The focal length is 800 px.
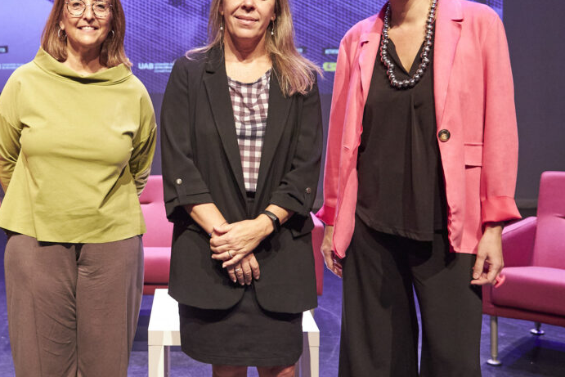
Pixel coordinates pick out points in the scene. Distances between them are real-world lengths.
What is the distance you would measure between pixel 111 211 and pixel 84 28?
505mm

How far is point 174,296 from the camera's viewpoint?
217cm

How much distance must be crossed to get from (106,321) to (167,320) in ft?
2.18

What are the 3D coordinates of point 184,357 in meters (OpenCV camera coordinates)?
(-0.46, 0.79, 3.80)

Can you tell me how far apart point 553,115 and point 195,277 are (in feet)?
20.7

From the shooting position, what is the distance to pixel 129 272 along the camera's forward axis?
7.34 ft

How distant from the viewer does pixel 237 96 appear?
2137 mm

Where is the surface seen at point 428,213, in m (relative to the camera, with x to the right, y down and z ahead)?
(0.36, 0.06, 2.05)

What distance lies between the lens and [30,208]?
215 centimetres

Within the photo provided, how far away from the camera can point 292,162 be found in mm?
2169

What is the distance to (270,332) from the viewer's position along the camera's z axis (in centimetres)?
218

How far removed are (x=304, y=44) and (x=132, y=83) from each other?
4736mm

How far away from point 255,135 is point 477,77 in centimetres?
58

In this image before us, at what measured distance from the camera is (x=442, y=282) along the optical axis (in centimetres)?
210

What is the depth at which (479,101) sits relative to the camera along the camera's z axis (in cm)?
207

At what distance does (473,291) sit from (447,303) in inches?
3.5

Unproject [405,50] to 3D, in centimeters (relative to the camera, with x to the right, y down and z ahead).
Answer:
(31, -36, 212)

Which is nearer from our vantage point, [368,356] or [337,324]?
[368,356]

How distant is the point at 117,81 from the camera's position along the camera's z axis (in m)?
2.20

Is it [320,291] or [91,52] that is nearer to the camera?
[91,52]

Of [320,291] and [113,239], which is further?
[320,291]
